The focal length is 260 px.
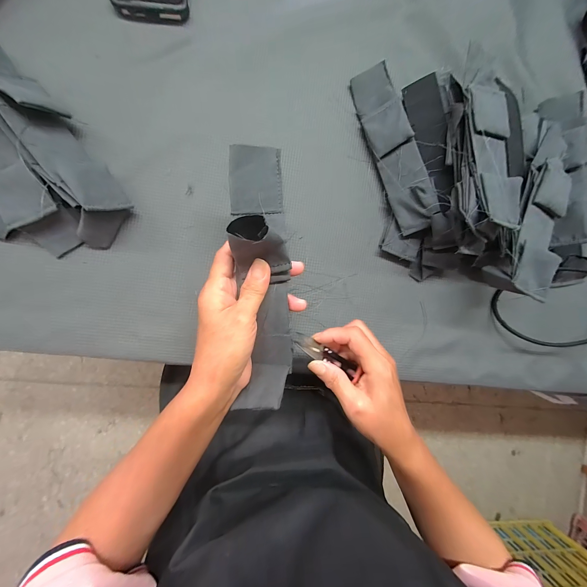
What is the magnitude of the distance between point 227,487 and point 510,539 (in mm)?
1830

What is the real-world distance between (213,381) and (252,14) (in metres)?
0.40

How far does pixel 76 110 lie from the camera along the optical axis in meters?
0.27

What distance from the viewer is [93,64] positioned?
10.76 inches

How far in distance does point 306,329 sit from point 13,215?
308 mm

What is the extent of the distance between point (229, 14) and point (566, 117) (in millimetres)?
442

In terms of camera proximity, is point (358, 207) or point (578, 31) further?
point (578, 31)

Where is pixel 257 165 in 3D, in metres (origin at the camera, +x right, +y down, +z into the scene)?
(-0.030, -0.105, 0.212)

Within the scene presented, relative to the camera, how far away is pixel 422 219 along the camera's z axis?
0.985 feet

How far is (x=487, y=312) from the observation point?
0.35 metres

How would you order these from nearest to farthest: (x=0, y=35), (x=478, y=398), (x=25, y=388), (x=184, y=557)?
(x=184, y=557) → (x=0, y=35) → (x=25, y=388) → (x=478, y=398)

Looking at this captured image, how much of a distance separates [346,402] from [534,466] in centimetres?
189.0

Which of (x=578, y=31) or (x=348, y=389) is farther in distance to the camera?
(x=578, y=31)

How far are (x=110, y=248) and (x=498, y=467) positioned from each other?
6.316 feet

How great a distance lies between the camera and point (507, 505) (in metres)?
1.38

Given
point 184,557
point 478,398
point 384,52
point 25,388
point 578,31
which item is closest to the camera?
point 184,557

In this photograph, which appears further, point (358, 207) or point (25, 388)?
point (25, 388)

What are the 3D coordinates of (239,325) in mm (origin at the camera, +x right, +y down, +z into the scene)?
(-40, 23, 190)

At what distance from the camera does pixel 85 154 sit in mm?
264

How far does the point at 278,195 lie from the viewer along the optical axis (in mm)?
224

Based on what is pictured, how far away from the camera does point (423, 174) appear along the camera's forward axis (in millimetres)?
297

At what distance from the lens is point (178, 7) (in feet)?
0.92

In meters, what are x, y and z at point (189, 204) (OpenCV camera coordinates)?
(-0.117, -0.100, 0.290)
